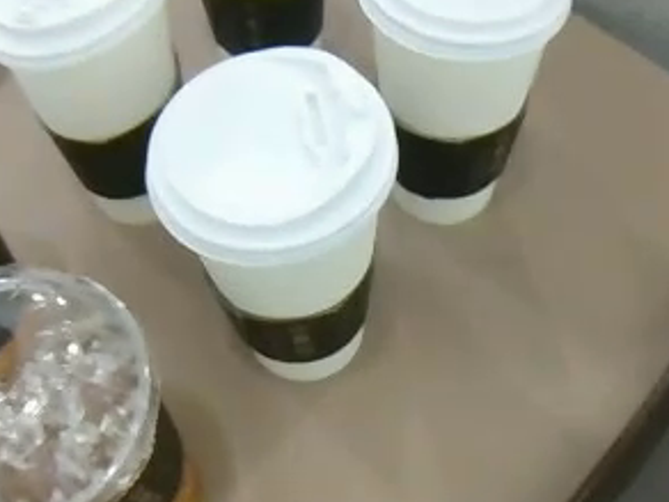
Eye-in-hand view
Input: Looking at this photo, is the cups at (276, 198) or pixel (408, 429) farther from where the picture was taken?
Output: pixel (408, 429)
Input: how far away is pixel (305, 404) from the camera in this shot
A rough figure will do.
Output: 414 mm
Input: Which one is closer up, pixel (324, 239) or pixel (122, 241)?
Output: pixel (324, 239)
